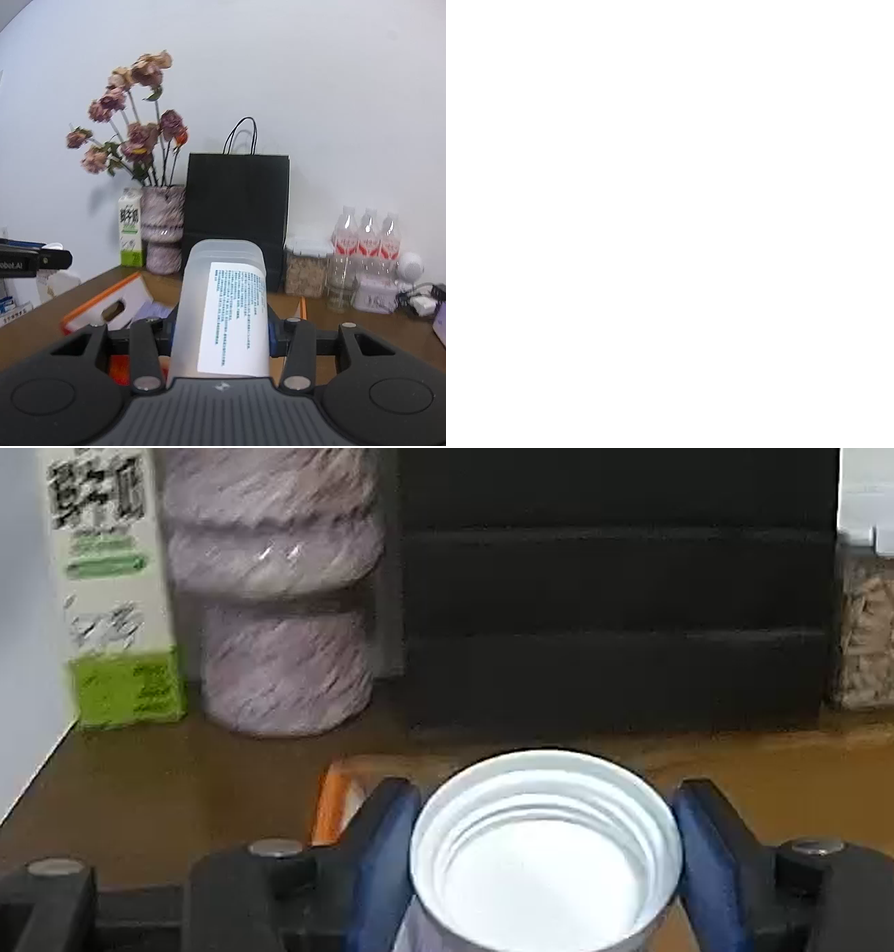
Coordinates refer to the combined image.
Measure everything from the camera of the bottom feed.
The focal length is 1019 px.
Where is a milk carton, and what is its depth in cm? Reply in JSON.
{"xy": [106, 542], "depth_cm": 58.3}
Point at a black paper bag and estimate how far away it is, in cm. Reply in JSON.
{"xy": [621, 461], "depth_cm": 57.5}
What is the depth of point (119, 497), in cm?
57.9
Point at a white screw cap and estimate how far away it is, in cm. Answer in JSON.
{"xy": [546, 876], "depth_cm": 13.3}
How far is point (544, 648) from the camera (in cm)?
59.7
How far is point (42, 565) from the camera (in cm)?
68.7
